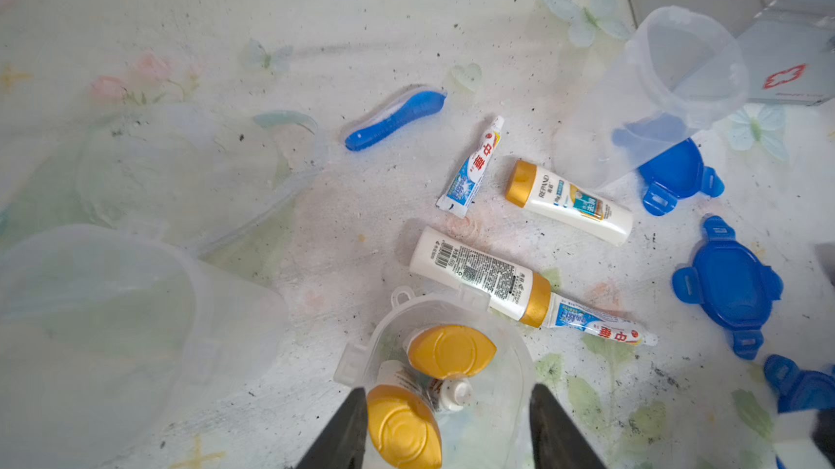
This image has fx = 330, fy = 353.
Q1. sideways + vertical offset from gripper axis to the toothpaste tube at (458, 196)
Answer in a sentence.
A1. Aligning the claw with the toothpaste tube at (458, 196) in the tool frame takes 0.5 cm right and 2.6 cm down.

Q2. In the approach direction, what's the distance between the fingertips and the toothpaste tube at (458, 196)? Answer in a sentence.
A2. The along-axis distance from the fingertips to the toothpaste tube at (458, 196) works out to 20.9 cm.

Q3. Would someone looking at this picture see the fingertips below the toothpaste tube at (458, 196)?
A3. Yes.

